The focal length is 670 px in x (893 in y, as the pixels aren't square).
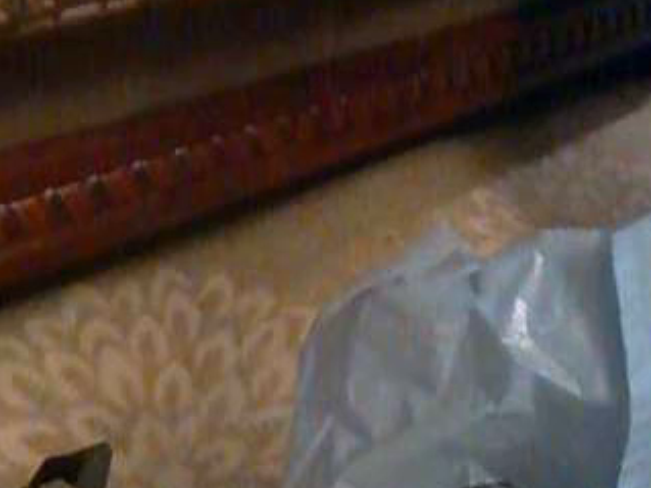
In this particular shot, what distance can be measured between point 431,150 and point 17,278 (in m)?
0.601

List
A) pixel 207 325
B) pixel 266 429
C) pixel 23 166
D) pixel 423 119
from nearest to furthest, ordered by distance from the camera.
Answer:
pixel 23 166 < pixel 266 429 < pixel 207 325 < pixel 423 119

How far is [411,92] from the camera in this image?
776 millimetres

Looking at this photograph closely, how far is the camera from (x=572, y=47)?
97.7cm

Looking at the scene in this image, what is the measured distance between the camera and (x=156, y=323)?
0.642 metres

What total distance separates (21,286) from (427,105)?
480 mm

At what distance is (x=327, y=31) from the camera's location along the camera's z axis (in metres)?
0.675

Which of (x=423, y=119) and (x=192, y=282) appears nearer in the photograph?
(x=192, y=282)

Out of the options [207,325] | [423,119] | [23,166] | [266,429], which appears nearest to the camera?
[23,166]

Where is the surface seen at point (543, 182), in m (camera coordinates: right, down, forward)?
(0.288, -0.061, 0.940)

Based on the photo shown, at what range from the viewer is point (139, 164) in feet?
1.887

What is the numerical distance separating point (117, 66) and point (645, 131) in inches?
33.95

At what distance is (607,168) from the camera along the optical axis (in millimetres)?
993

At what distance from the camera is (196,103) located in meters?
0.603

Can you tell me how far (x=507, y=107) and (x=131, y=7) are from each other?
0.760m

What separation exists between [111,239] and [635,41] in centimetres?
87.4

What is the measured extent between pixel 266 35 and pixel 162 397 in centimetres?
26.9

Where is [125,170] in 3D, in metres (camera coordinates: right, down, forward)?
(-0.176, -0.048, 0.568)

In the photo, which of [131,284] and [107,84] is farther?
[131,284]

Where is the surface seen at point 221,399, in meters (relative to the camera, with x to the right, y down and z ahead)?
(-0.094, 0.104, 0.590)

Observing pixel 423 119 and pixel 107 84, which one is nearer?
pixel 107 84

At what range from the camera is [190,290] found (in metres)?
0.682

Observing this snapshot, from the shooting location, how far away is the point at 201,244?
73.6 cm
